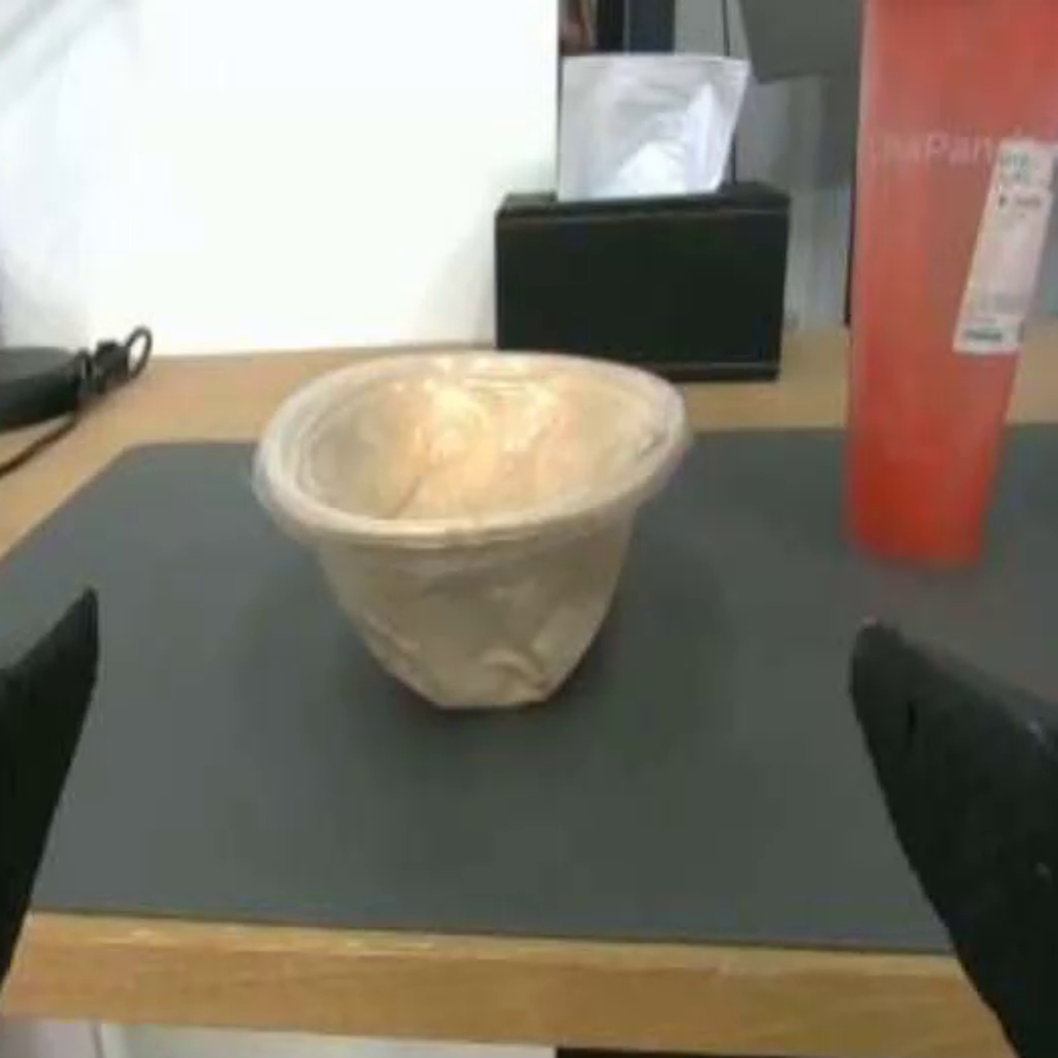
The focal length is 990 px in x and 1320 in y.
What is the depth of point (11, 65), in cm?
85.4
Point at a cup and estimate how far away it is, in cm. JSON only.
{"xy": [978, 15], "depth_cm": 33.9}
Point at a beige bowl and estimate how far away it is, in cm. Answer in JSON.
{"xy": [480, 595], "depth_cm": 29.0}
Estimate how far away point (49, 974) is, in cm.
28.0
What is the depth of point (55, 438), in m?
0.674
